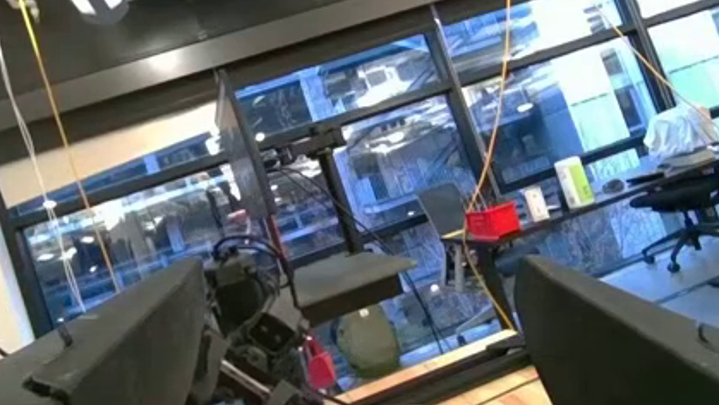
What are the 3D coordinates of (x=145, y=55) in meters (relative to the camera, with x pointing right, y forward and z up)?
(-1.363, 3.401, 0.932)

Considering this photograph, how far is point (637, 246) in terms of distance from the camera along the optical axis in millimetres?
3847

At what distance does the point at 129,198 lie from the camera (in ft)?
11.233

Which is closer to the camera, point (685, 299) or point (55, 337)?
point (55, 337)

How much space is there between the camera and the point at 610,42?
13.303 ft

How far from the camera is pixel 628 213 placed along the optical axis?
384.2 cm

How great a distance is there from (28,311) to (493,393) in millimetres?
3409

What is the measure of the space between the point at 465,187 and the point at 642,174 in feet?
4.091

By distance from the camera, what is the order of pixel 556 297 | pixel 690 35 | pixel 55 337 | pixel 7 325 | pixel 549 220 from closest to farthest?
pixel 55 337, pixel 556 297, pixel 549 220, pixel 7 325, pixel 690 35

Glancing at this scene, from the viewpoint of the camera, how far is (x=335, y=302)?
3.719 ft

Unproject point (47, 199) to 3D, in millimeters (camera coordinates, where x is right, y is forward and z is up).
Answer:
(-1951, 3325, 15)

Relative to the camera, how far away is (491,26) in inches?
154.21

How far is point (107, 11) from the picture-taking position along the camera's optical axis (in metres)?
2.876

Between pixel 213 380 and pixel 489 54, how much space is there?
372.6 centimetres

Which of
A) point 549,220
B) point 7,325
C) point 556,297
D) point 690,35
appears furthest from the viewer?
point 690,35

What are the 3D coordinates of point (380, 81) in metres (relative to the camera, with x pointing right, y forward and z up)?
(0.134, 3.769, 0.822)

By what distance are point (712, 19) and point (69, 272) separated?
15.897 ft

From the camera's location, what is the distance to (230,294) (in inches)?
25.70

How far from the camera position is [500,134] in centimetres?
389.7

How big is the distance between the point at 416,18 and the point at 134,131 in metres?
2.014

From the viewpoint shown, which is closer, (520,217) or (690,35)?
(520,217)

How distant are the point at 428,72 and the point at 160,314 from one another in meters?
3.878
